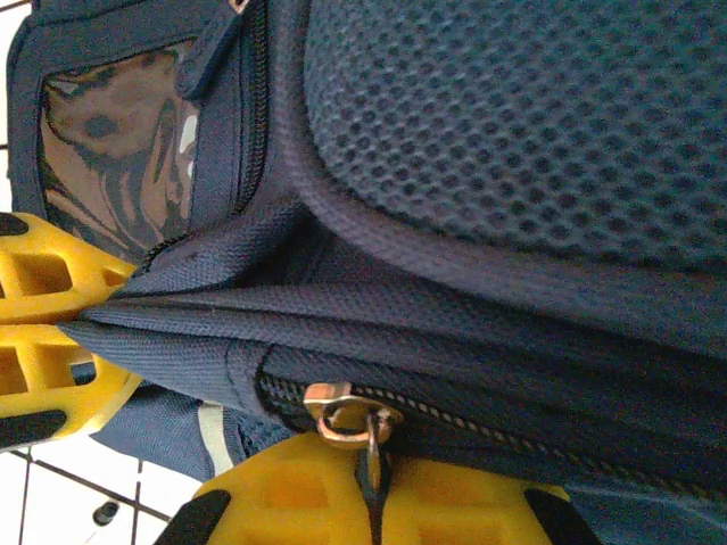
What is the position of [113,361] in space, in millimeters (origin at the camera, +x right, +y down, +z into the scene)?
(-52, 19, 93)

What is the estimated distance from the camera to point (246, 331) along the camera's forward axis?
2.99 inches

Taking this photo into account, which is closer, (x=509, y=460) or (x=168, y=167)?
(x=509, y=460)

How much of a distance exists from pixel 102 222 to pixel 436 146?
0.517ft

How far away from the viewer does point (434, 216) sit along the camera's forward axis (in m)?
0.062

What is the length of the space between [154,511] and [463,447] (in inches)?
8.93

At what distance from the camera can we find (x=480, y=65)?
0.212 feet

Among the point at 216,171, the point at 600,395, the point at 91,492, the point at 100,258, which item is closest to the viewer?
the point at 600,395

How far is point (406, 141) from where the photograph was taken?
66 millimetres

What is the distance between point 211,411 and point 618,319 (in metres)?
0.116

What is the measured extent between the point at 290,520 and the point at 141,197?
0.144 metres

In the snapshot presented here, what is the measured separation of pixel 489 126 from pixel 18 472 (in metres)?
0.356

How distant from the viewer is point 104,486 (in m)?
0.247

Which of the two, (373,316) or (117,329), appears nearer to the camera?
(373,316)

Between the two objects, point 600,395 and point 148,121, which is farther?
point 148,121

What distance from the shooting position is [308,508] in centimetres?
6.0

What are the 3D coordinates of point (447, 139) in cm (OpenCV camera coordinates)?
(1.2, -1.9, 6.4)

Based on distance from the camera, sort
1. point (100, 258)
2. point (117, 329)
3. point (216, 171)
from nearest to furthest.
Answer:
point (117, 329) → point (100, 258) → point (216, 171)

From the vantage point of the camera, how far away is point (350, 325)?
6.9cm

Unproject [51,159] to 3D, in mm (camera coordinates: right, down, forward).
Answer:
(-128, -46, 184)

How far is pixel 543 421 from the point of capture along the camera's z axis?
6.2cm

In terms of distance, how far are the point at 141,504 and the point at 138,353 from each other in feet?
0.641

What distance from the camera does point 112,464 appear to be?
24.6cm
